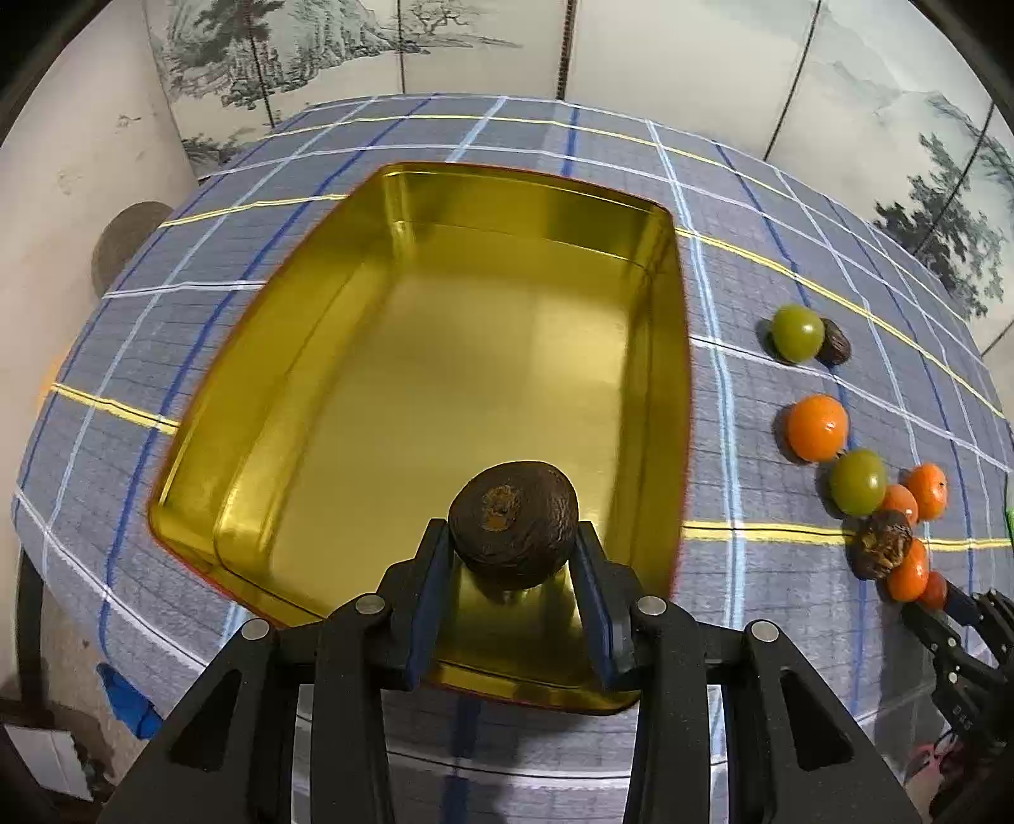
**Question:** Is the dark brown wrinkled fruit at pixel [514, 530] less wide than 76 mm? Answer yes or no.
**Answer:** Yes.

**Question:** to bring the gold-lined red toffee tin at pixel [355, 355] to the dark brown wrinkled fruit at pixel [514, 530], closer to camera or farther from camera?
**Answer:** closer

**Question:** relative to the gold-lined red toffee tin at pixel [355, 355], is the dark brown wrinkled fruit at pixel [514, 530] left or right in the picture?
**Answer:** right

**Question:** In the frame, which way do you look from the dark brown wrinkled fruit at pixel [514, 530] to find the gold-lined red toffee tin at pixel [355, 355]: down or up?
**Answer:** up

